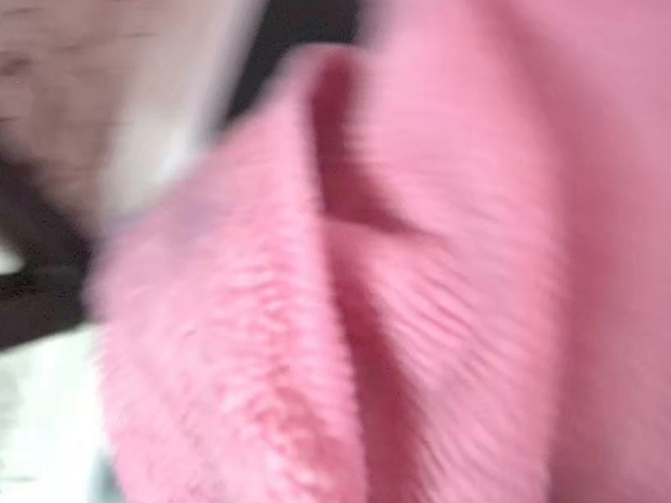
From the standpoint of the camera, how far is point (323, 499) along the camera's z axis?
69mm

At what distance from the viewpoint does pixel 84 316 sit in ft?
0.349

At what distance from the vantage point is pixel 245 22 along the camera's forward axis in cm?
12.7

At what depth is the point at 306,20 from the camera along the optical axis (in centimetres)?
12.3

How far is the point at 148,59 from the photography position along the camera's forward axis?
13.1cm

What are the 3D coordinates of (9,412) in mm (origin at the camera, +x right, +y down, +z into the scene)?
(-76, 35, 123)

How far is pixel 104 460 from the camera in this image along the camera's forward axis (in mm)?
117

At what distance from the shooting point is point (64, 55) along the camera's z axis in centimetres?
13.6

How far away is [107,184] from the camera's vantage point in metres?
0.128

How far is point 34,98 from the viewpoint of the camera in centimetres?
13.6

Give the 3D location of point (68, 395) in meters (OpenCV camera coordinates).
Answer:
(-0.061, 0.030, 0.121)
